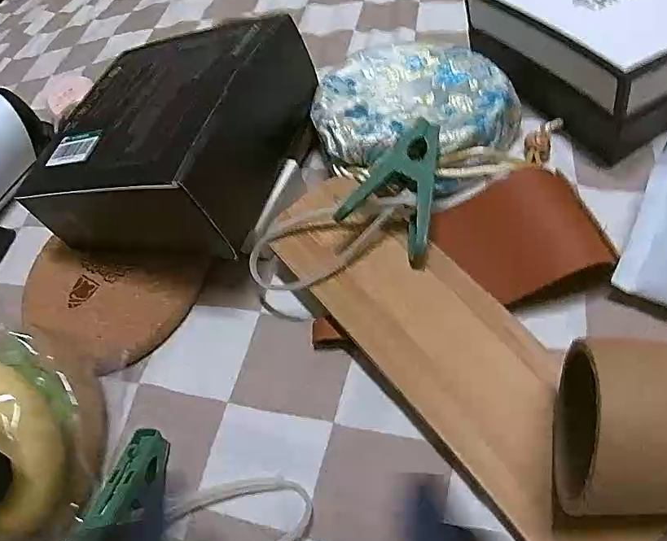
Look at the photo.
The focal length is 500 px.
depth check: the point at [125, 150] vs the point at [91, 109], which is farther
The point at [91, 109].
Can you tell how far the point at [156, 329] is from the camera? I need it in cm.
18.7 centimetres.
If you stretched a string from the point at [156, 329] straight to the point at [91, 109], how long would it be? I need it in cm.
10.5 centimetres.
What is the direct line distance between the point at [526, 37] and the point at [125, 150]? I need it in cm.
17.0 centimetres.
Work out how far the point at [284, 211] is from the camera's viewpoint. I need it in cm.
19.5 centimetres.
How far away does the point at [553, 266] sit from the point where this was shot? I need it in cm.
15.5 centimetres.
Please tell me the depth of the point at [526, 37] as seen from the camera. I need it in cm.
19.2 centimetres.
